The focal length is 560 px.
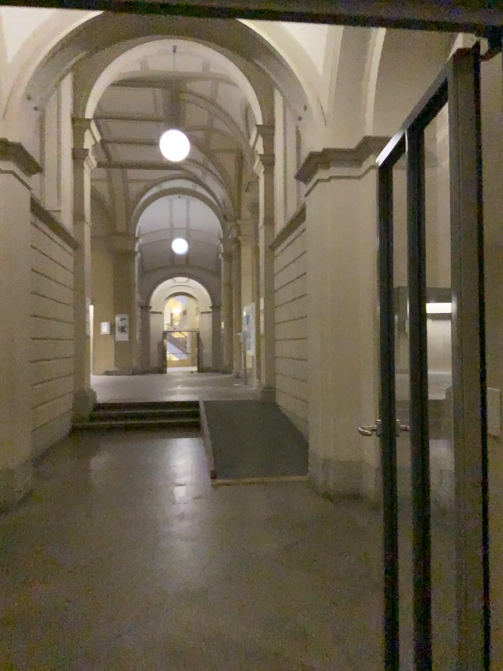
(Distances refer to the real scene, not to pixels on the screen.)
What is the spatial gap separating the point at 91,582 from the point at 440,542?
7.54 ft

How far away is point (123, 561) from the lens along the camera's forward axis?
3512 mm

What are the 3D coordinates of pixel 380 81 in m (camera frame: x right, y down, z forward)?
(1.09, -2.08, 4.71)

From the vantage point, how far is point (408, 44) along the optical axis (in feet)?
15.2

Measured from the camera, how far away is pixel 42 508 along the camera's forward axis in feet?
15.2

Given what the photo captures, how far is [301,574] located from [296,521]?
0.95 metres

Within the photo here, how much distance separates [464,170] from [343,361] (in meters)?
3.57

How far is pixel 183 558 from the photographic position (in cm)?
355

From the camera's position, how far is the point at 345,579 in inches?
126

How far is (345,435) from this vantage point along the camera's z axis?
16.0 feet

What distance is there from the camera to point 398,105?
4.64 meters

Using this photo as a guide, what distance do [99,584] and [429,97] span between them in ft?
9.74

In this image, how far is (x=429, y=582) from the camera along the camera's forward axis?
5.64 ft

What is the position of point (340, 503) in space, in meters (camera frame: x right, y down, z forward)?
(0.76, 1.47, 4.72)

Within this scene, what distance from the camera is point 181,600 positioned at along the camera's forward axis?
2.97 m

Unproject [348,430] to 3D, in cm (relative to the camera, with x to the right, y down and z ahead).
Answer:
(85, 88, 484)
